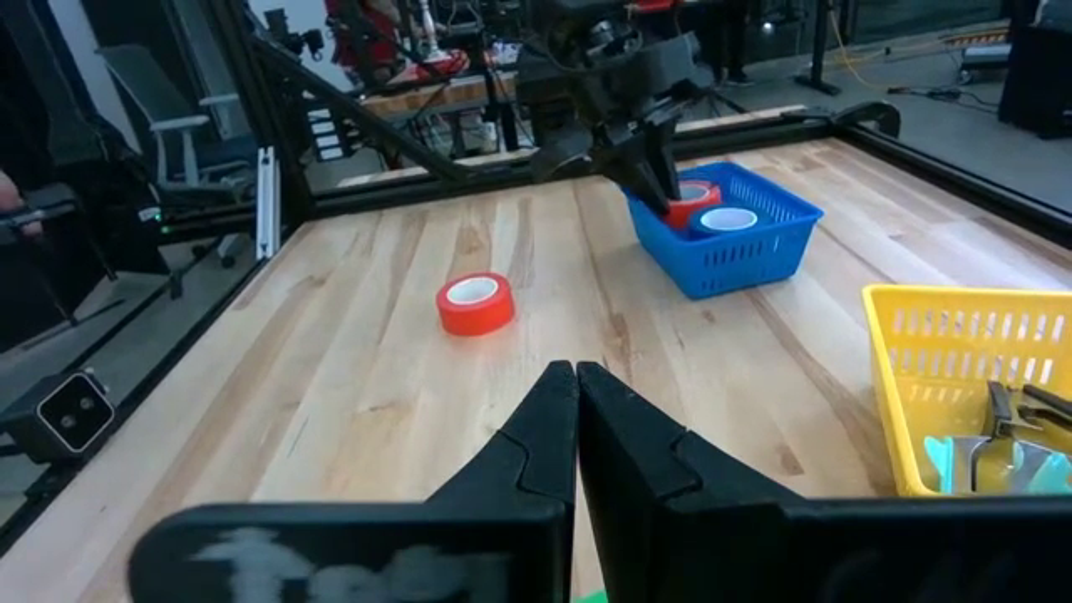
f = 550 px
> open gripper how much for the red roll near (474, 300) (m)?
0.060 m
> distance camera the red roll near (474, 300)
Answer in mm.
437 mm
